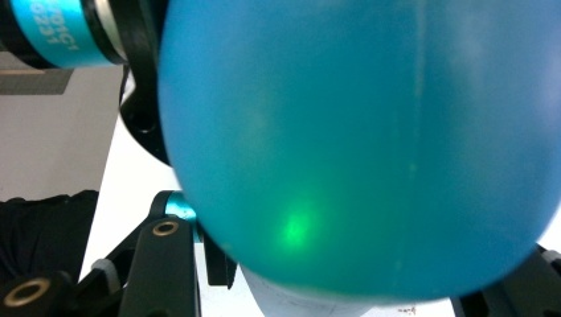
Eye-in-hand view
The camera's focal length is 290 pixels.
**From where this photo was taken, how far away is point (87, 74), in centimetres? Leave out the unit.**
133.5

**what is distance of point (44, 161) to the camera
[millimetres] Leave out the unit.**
1086

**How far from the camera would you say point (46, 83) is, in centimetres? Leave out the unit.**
130.9

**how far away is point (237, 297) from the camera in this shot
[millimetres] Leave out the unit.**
213

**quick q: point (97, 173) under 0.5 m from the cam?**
nope

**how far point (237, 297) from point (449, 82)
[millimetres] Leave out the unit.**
209

